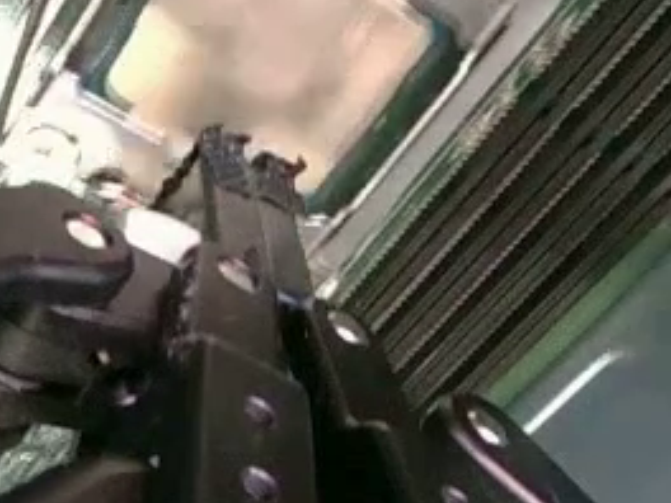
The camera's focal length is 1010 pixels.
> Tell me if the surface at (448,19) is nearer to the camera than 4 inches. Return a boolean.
false
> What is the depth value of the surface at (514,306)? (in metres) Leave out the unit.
0.210
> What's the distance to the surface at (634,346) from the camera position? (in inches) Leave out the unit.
8.1
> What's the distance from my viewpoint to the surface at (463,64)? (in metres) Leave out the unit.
0.177
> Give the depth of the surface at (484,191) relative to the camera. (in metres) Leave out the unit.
0.195
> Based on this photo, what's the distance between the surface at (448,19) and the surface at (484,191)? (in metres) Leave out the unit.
0.037
